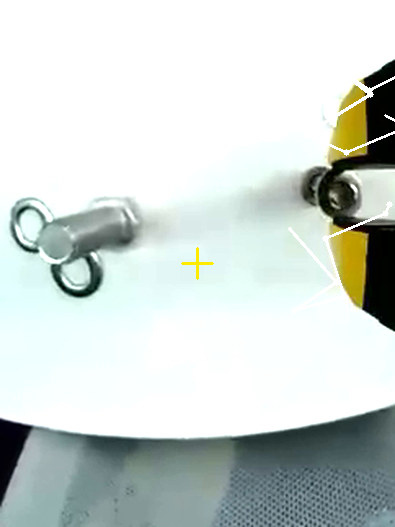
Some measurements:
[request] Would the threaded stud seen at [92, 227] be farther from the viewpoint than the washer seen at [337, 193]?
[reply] yes
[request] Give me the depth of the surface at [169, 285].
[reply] 0.202 m
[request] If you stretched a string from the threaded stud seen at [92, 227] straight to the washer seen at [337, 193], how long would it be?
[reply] 0.104 m
